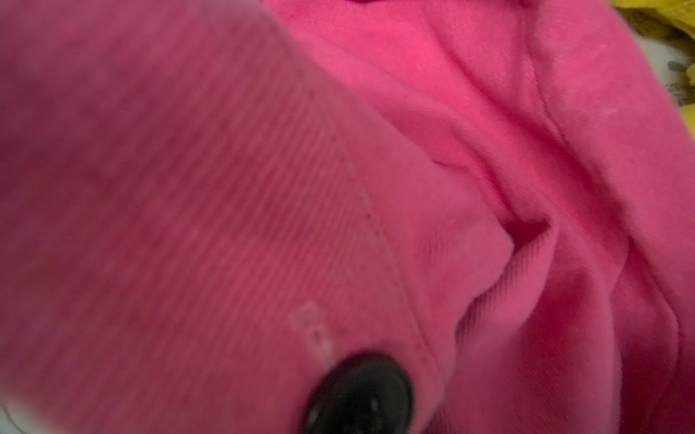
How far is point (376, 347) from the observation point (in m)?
0.068

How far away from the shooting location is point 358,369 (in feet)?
0.199

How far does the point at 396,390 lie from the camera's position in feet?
0.210

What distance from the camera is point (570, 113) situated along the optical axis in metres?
0.076
